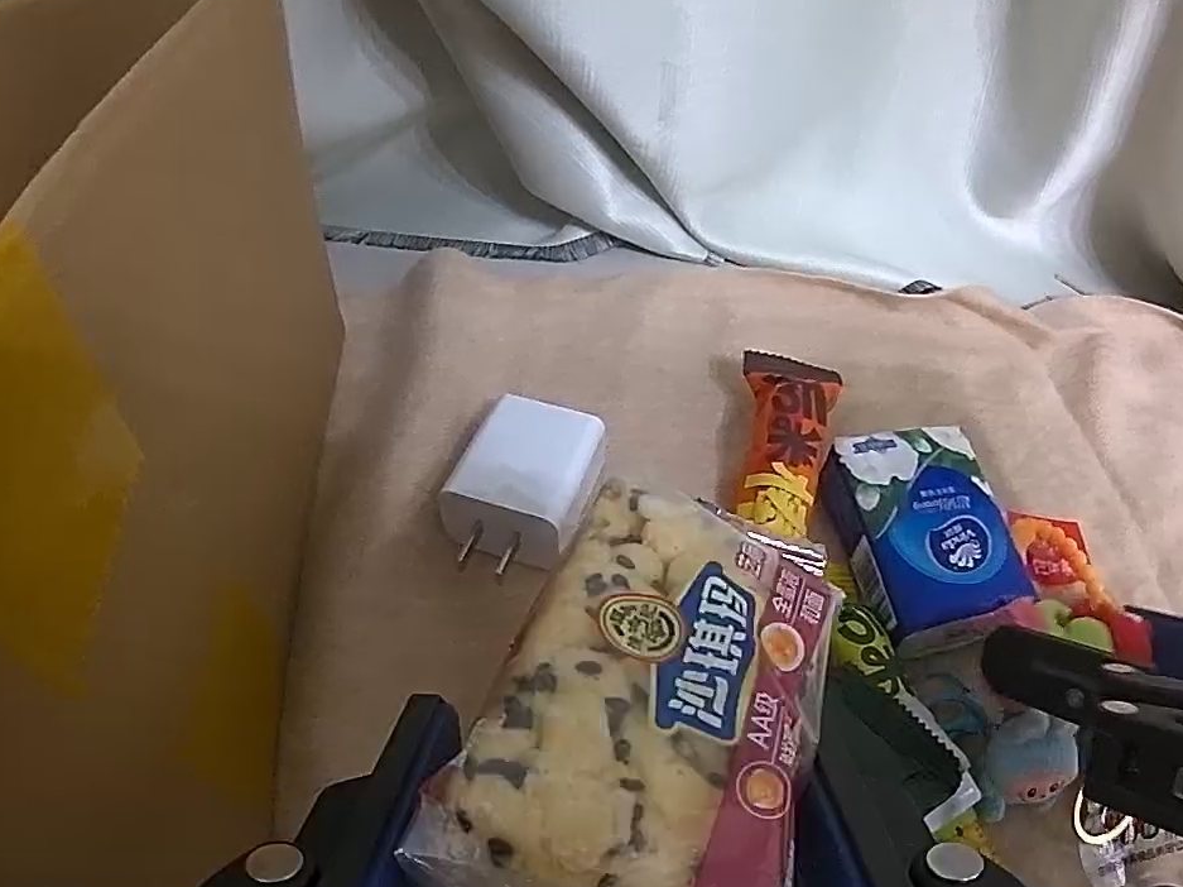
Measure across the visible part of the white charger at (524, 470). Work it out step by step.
True size: about 4.7 cm
Edge pixels: (491, 553), (552, 404)
Size in the image = sqrt((552 - 491)^2 + (553 - 404)^2) = 161 px
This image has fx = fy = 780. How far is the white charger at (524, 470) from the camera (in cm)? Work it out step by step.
Distance = focal length * true size / size in the image = 780 * 4.7 / 161 = 22.8 cm
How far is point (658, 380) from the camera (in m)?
0.27
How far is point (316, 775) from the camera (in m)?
0.18
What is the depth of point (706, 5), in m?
0.22
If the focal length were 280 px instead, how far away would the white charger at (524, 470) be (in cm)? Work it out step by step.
Distance = focal length * true size / size in the image = 280 * 4.7 / 161 = 8.2 cm
